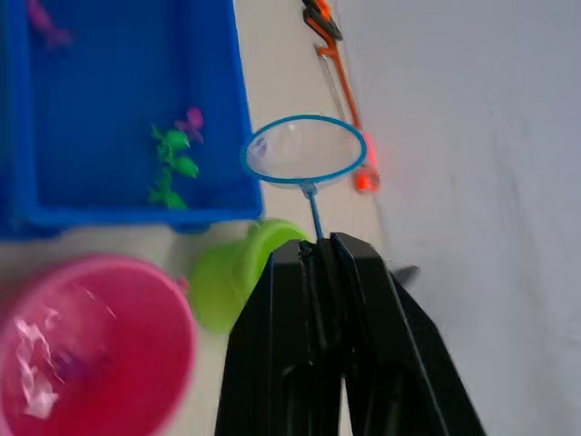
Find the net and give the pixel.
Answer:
[303, 150]

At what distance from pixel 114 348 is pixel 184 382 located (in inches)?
2.25

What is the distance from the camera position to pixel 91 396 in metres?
0.224

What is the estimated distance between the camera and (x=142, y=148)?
0.299 meters

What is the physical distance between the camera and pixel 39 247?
0.765ft

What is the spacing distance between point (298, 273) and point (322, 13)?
0.729 m

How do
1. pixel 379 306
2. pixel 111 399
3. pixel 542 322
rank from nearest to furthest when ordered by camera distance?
pixel 379 306
pixel 111 399
pixel 542 322

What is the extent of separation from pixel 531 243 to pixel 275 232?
542 millimetres

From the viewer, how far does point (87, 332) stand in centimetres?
23.2

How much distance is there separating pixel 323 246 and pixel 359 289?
2.0 centimetres

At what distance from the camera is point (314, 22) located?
2.177ft

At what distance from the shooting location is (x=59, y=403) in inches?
8.50

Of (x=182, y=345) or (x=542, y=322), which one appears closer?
(x=182, y=345)

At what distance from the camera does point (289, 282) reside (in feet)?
0.227

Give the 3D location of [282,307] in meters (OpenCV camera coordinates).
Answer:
(-0.001, 0.016, 0.064)

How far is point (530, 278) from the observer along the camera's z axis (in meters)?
0.625

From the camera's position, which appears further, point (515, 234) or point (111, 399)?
point (515, 234)

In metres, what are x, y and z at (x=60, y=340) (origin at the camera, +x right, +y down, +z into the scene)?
(-0.145, 0.078, 0.222)
